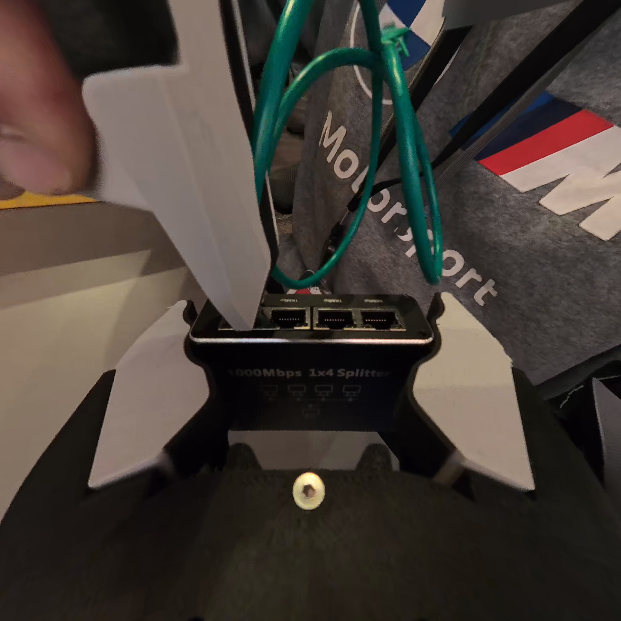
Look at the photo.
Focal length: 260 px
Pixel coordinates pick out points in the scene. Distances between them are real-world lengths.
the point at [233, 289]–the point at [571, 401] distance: 54.9 centimetres
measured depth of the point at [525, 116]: 18.1 centimetres
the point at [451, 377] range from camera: 7.7 centimetres
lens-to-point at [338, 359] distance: 9.1 centimetres
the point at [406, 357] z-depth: 9.0 centimetres
